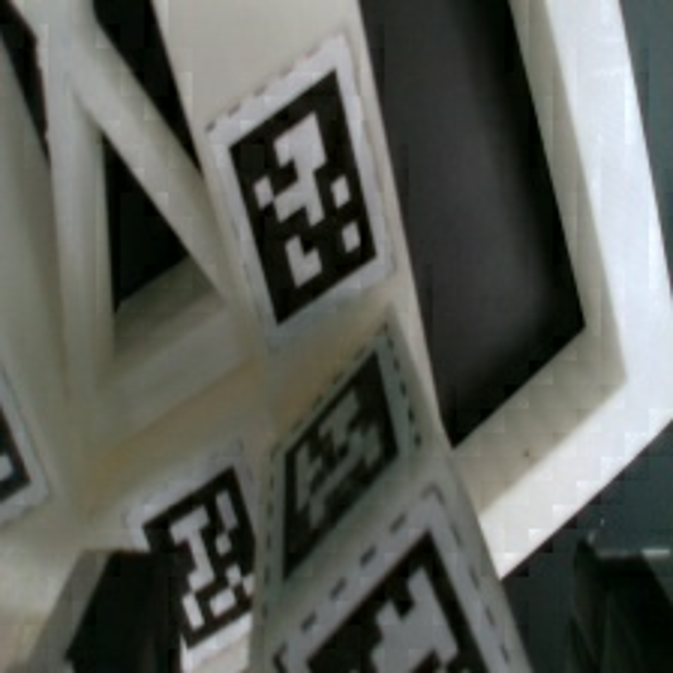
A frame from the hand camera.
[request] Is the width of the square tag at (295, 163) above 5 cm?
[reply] Nope
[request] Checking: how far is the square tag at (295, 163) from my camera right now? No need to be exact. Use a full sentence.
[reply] The square tag at (295, 163) has a depth from the camera of 8 cm.
